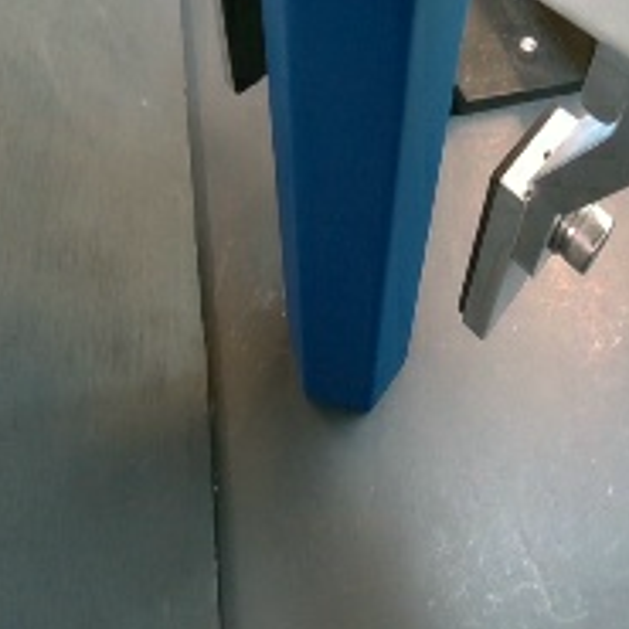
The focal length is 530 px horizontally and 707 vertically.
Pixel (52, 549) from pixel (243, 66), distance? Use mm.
116 mm

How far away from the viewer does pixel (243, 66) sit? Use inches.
6.4 in

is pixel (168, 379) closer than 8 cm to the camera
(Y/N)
N

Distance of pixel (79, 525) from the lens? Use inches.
6.0 in

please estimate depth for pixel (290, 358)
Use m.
0.223 m

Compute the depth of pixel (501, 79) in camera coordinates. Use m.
0.286 m

